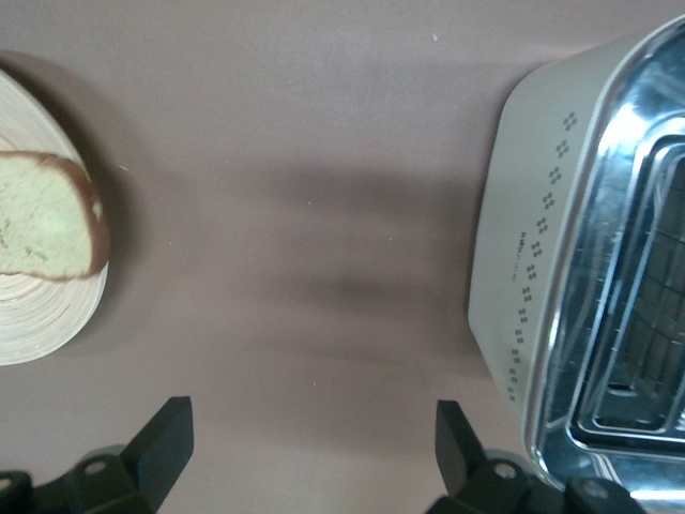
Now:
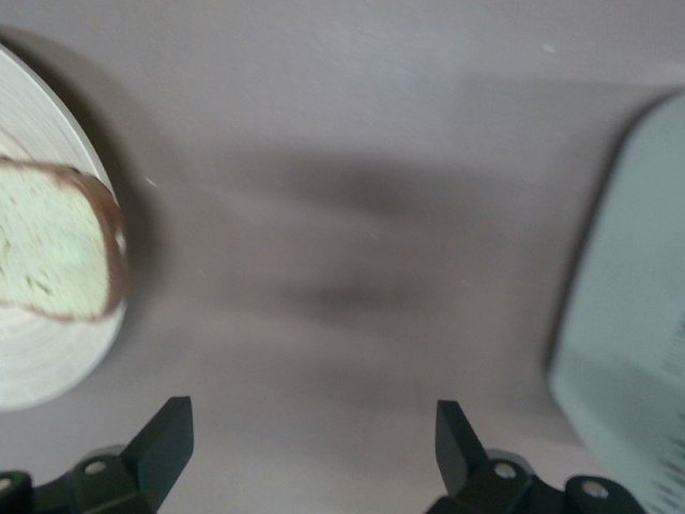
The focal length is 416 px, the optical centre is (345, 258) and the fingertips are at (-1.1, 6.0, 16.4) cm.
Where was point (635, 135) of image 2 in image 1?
[509, 104]
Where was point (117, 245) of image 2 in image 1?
[94, 214]
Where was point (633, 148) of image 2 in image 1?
[505, 114]
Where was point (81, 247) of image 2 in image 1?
[66, 218]
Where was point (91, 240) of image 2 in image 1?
[72, 211]
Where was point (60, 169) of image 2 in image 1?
[40, 155]
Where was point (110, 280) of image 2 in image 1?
[93, 243]
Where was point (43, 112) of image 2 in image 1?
[21, 110]
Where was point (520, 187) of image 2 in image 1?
[427, 155]
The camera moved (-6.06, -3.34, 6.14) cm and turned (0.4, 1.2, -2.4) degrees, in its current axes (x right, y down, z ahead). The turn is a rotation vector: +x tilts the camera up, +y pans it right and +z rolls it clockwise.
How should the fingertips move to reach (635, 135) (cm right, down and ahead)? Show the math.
Same point in image 1: (509, 104)
Lens distortion: small
With the camera's turn undone = (509, 104) rotated by (-0.4, -1.2, 2.4) degrees = (505, 115)
Parallax in x = 505 - 635 = -130 px
Pixels from centre = 505 - 345 = 160 px
Depth = (focal length * move right - pixels from centre * move ahead) / parallax = (416 * (-6.06) - 160 * 6.14) / (-130) = (-2520.96 - 982.4) / (-130) = -3503.36 / (-130) = 26.9 cm
Right of the camera ≈ 19.0 cm
Down from the camera ≈ -8.1 cm
From the fingertips = (right, down, depth) - fingertips = (19.0, -8.1, 26.9) - (-1.1, 6.0, 16.4) = (20.1, -14.1, 10.5) cm
Would the fingertips close on that exact spot? no
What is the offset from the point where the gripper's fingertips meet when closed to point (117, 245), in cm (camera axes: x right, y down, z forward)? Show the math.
Same point in image 1: (94, 214)
Lens distortion: small
With the camera's turn undone = (94, 214) rotated by (-0.4, -1.2, 2.4) degrees = (84, 206)
Parallax in y = 206 - 245 = -39 px
Pixels from centre = 206 - 258 = -52 px
Depth = (focal length * move down - pixels from centre * move ahead) / parallax = (416 * (-3.34) - (-52) * 6.14) / (-39) = (-1389.44 - (-319.28)) / (-39) = -1070.16 / (-39) = 27.4 cm
Right of the camera ≈ -15.2 cm
Down from the camera ≈ -0.9 cm
From the fingertips = (right, down, depth) - fingertips = (-15.2, -0.9, 27.4) - (-1.1, 6.0, 16.4) = (-14.1, -6.9, 11.0) cm
Would the fingertips close on that exact spot? no
